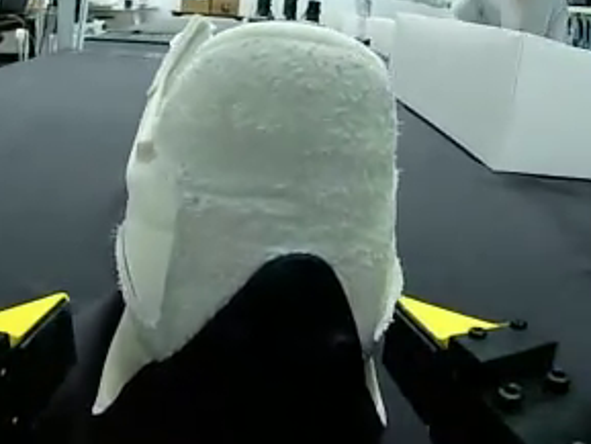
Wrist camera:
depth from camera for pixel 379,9 378.4 cm or so.
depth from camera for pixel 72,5 171.7 cm or so.
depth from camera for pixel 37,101 41.4 cm or so.
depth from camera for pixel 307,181 7.6 cm or so.
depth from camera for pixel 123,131 36.1 cm or so.
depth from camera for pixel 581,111 38.4 cm or so.
